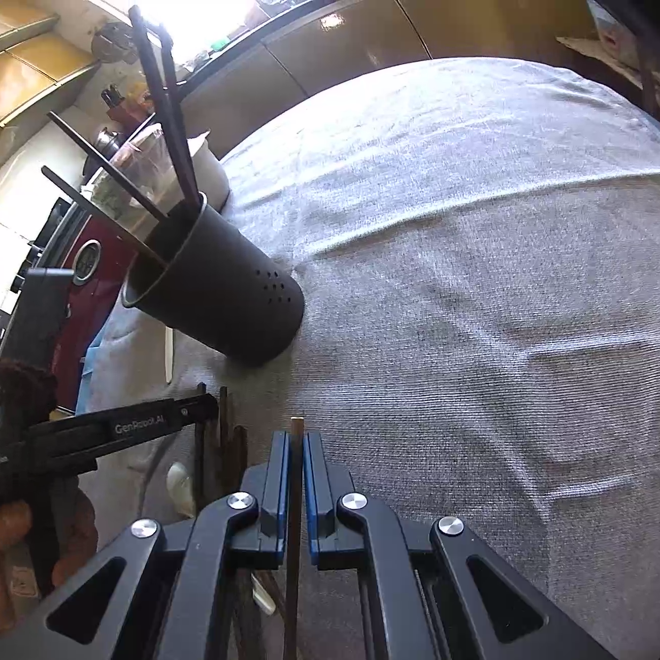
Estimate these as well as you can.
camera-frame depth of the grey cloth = 15.5 centimetres
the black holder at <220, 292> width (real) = 6.8 centimetres
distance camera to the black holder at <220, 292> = 16.5 centimetres
